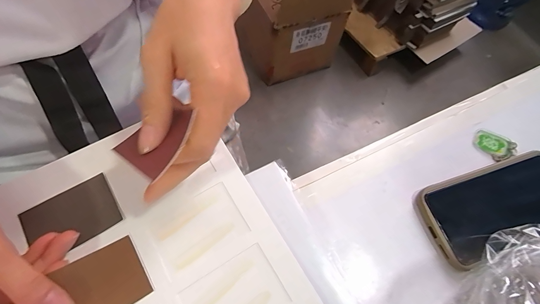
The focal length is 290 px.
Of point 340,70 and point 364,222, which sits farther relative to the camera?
point 340,70

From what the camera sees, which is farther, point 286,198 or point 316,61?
point 316,61

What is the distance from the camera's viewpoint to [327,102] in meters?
1.30

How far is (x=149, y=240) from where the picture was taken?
0.23 meters

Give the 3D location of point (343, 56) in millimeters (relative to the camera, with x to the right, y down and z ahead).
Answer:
(363, -467, 1430)

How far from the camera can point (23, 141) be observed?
0.29 meters

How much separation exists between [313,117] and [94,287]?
1122 millimetres

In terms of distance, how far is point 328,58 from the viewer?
1.34 meters

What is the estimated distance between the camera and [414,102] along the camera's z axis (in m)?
1.34

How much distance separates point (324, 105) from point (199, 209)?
111.8cm

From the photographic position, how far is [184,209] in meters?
0.25

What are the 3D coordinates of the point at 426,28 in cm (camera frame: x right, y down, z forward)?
(67.3, -52.9, 124.8)

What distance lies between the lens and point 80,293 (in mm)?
203

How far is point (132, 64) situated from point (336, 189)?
0.25 metres

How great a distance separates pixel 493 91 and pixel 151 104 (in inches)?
16.81

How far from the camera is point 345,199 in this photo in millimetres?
292

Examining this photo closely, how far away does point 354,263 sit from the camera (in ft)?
0.82

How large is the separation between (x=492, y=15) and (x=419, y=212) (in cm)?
180.0

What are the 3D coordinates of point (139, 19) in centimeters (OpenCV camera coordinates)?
(-14.0, -14.1, 31.0)

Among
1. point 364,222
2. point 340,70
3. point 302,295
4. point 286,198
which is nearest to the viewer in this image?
point 302,295

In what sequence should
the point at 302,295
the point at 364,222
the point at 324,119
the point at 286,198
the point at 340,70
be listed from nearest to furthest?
1. the point at 302,295
2. the point at 286,198
3. the point at 364,222
4. the point at 324,119
5. the point at 340,70

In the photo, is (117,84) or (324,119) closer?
(117,84)

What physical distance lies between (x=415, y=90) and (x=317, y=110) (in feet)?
1.59
